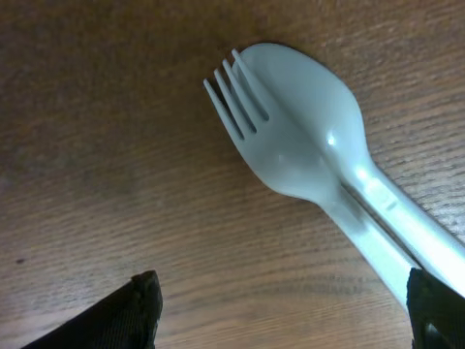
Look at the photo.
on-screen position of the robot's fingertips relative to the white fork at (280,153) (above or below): Below.
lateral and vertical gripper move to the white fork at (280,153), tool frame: Right 0.1 cm, then up 3.2 cm.
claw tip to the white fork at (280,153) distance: 4.4 cm.
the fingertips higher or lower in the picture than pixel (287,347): Higher.
